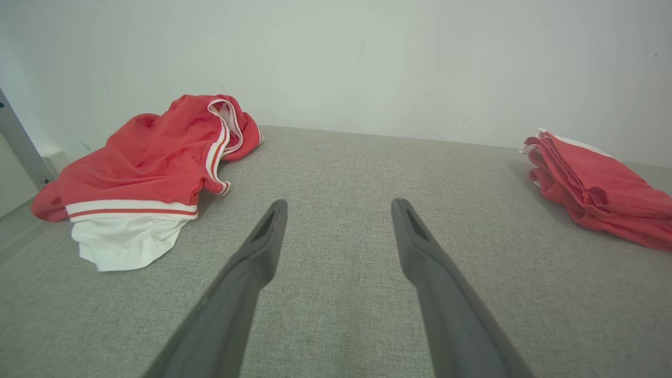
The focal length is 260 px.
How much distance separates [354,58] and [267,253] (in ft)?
1.89

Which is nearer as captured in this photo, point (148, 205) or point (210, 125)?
point (148, 205)

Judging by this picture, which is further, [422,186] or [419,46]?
[419,46]

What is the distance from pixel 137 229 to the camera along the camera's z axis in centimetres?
21.8

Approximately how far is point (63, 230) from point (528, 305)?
43.4cm

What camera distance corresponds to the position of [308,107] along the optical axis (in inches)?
24.30

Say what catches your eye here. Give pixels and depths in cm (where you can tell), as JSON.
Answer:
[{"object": "crumpled garment", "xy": [153, 163], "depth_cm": 27.3}, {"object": "grey post", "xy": [16, 137]}]

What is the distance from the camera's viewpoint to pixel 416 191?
0.30 m

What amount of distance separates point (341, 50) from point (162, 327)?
1.883ft

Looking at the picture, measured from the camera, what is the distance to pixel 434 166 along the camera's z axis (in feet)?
1.16

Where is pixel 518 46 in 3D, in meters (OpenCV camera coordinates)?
(0.384, -0.321, 0.515)

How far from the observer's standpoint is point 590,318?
0.19 metres

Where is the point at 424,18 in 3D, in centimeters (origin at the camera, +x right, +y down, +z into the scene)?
(18.1, -36.7, 50.5)

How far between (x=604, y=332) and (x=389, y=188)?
217 mm

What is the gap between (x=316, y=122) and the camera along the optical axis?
0.64m

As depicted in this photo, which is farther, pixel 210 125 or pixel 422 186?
pixel 210 125

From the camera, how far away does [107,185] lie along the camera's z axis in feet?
0.80

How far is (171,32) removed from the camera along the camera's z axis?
54.7cm
